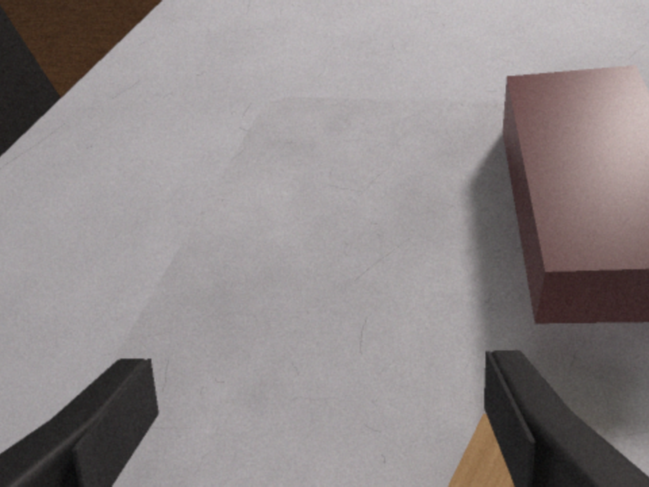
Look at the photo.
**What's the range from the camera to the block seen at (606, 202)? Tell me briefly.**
Close to 6.4 in.

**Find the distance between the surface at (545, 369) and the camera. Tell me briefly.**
The depth is 6.3 in.

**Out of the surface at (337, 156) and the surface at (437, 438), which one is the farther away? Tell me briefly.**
The surface at (337, 156) is further.

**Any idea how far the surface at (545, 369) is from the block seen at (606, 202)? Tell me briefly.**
I'd say 2.2 in.

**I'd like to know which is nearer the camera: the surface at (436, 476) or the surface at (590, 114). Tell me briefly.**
It's the surface at (436, 476).

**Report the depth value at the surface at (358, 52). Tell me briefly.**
Its depth is about 11.8 in.

